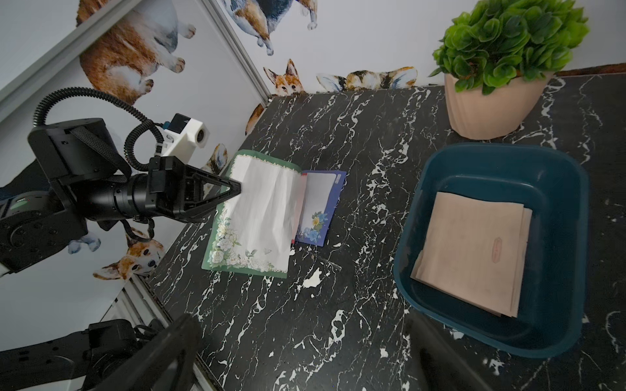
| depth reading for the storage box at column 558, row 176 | 27.9 centimetres |
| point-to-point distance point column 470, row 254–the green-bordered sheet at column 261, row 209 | 30.3 centimetres |
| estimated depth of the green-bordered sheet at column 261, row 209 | 33.1 centimetres |
